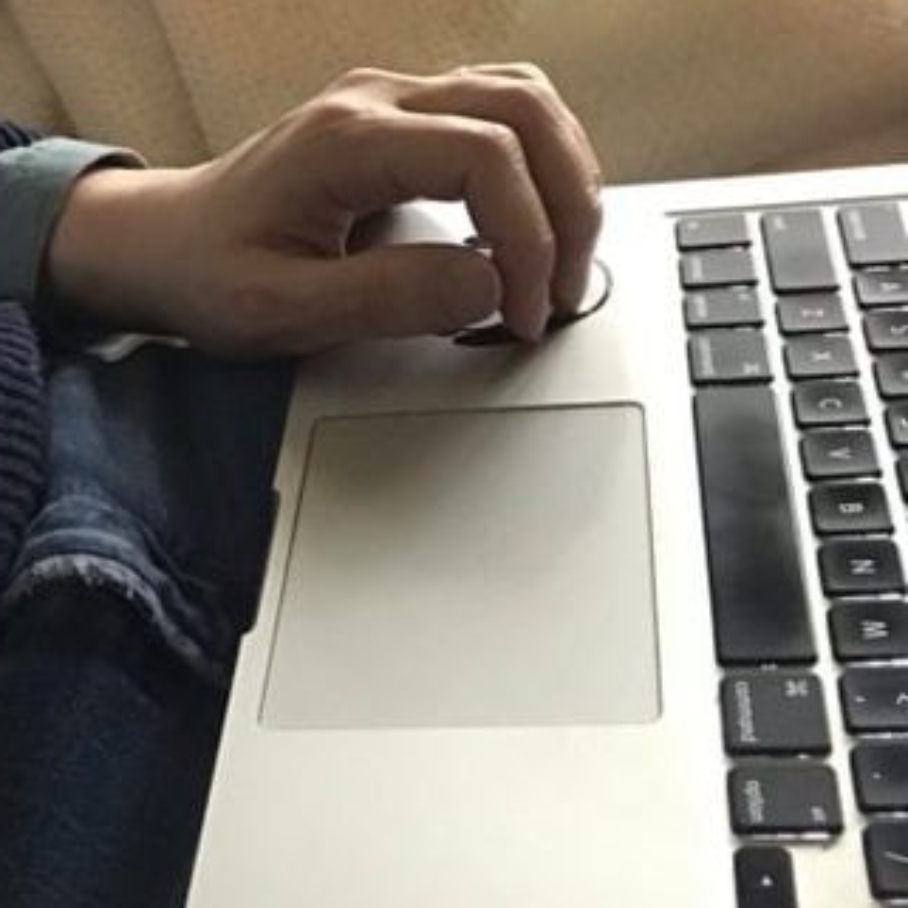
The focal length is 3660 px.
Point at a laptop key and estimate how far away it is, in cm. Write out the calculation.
Pixel: (751, 530)
Endpoints: (734, 391), (767, 663)
Apparent size = √((767 − 734)² + (663 − 391)²) = 274 px
True size ≈ 6.4 cm
Depth = focal length × true size / apparent size = 3660 × 6.4 / 274 = 85.5 cm
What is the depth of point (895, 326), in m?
0.909
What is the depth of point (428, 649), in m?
0.840
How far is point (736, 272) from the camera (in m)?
0.945
